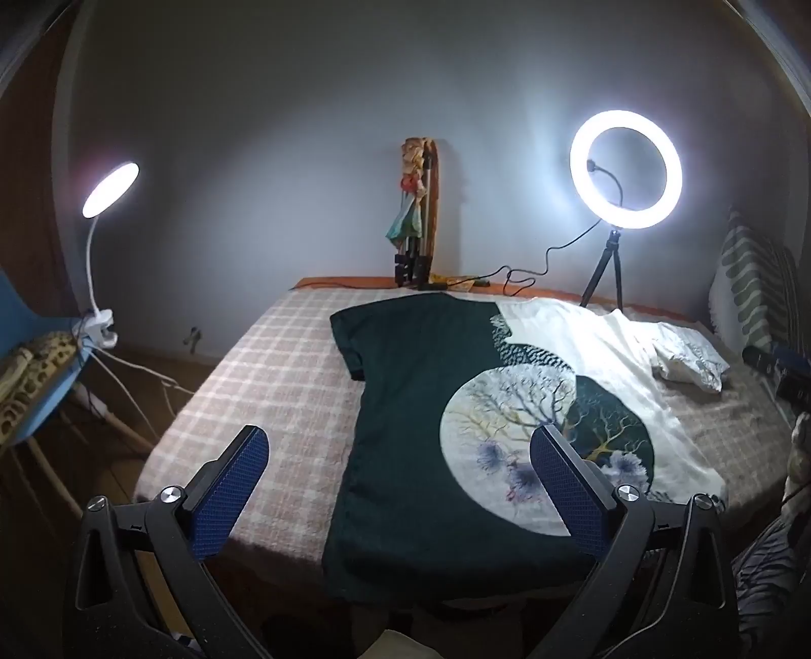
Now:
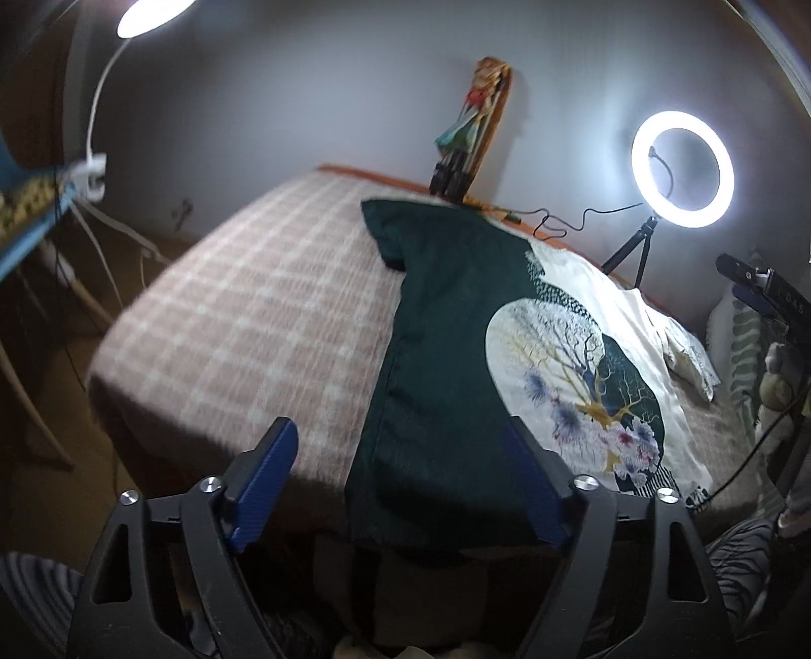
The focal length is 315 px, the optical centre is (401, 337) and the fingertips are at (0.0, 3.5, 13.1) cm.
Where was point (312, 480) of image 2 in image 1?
[298, 558]
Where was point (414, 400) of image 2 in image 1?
[372, 492]
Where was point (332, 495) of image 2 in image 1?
[315, 568]
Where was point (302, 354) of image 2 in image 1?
[286, 468]
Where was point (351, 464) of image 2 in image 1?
[324, 544]
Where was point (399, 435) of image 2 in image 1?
[358, 520]
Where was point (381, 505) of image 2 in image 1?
[348, 572]
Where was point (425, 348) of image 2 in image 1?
[381, 447]
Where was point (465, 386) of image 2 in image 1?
[418, 471]
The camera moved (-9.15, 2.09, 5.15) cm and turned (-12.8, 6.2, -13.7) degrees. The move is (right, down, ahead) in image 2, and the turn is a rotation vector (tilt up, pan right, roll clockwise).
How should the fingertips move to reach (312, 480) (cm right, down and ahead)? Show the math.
In image 1: (298, 558)
Lens distortion: too large to triangulate
Depth by eye ~ 17.7 cm
Right of the camera ~ -5.5 cm
Down from the camera ~ 9.0 cm
From the fingertips = (right, down, depth) - fingertips = (-5.5, 9.0, 17.7) - (0.0, 3.5, 13.1) = (-5.5, 5.5, 4.6) cm
Between the fingers? no
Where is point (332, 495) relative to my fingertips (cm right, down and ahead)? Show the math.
In image 1: (315, 568)
Lens distortion: too large to triangulate
Depth by eye ~ 17.8 cm
Right of the camera ~ -4.3 cm
Down from the camera ~ 10.0 cm
From the fingertips = (right, down, depth) - fingertips = (-4.3, 10.0, 17.8) - (0.0, 3.5, 13.1) = (-4.3, 6.5, 4.7) cm
Between the fingers? no
